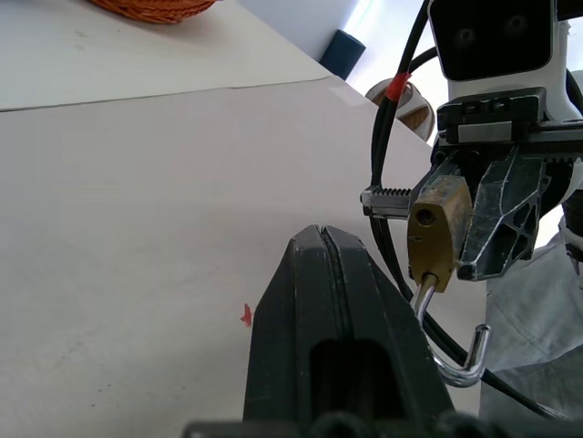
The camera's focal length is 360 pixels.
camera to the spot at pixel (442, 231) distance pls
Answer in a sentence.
The spot at pixel (442, 231) has a depth from the camera of 0.092 meters.

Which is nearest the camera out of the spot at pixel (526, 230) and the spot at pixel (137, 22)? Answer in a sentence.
Weighing the spot at pixel (526, 230) against the spot at pixel (137, 22) for camera distance, the nearer is the spot at pixel (526, 230).

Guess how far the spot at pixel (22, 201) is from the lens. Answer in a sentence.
The spot at pixel (22, 201) appears at a camera distance of 0.193 meters.

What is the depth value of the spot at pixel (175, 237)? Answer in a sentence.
The distance from the camera to the spot at pixel (175, 237) comes out to 0.228 meters.

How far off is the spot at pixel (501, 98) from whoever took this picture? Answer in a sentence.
The camera is separated from the spot at pixel (501, 98) by 0.136 meters.

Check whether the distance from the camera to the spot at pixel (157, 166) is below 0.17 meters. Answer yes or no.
no

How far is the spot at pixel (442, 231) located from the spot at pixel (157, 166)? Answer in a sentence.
distance from the spot at pixel (442, 231) to the spot at pixel (157, 166) is roughly 0.226 meters

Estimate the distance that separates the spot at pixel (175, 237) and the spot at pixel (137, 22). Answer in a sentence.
Taking depth into account, the spot at pixel (175, 237) and the spot at pixel (137, 22) are 0.340 meters apart.

